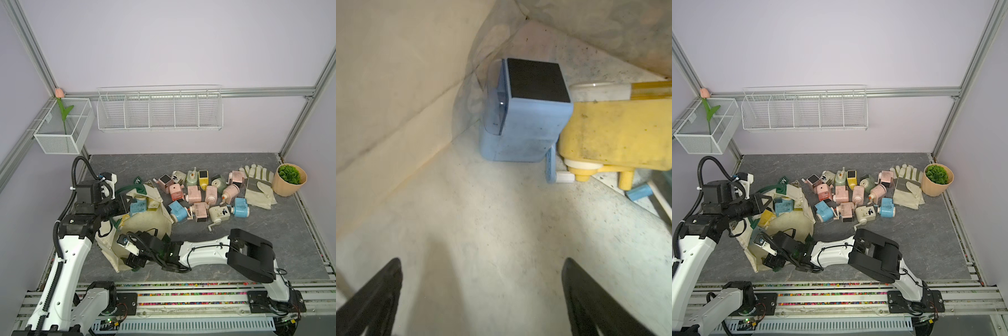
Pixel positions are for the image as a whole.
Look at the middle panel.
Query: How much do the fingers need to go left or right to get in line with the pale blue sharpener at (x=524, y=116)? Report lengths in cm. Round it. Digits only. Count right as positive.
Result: 3
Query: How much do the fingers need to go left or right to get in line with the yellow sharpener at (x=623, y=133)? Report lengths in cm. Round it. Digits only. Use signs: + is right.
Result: 12
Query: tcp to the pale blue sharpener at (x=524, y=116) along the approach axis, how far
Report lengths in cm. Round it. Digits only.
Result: 8
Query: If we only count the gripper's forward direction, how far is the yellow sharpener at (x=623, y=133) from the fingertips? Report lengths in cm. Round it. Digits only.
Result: 9
